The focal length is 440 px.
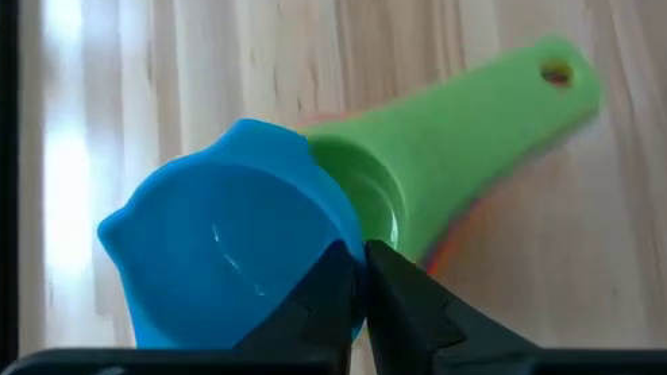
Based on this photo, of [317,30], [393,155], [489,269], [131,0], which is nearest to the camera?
[393,155]

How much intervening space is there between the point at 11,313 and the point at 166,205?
249 mm

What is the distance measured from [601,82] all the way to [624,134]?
2.3 cm

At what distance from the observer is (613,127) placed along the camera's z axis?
17.8 centimetres

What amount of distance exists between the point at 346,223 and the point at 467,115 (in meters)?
0.06

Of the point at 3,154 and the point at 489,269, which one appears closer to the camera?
the point at 489,269

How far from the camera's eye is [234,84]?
0.24 m

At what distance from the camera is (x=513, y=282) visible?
0.605 ft

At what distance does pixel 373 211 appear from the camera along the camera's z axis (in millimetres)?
149

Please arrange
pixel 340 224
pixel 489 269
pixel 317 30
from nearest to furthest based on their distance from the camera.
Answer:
pixel 340 224, pixel 489 269, pixel 317 30

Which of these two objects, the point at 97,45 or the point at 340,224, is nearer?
the point at 340,224

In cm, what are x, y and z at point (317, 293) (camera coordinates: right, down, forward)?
(-0.3, 1.8, 7.5)

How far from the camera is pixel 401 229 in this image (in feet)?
0.44

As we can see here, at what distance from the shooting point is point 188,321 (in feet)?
0.38

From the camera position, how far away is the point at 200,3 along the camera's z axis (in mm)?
258

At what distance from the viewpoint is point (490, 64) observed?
140 millimetres

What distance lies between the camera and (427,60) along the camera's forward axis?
207 mm

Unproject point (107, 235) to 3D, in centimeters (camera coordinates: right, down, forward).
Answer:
(-5.8, 1.2, 11.0)

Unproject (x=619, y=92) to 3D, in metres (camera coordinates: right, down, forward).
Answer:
(0.115, -0.038, 0.178)

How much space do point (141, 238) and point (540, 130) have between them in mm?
119

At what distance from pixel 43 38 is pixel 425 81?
0.902ft
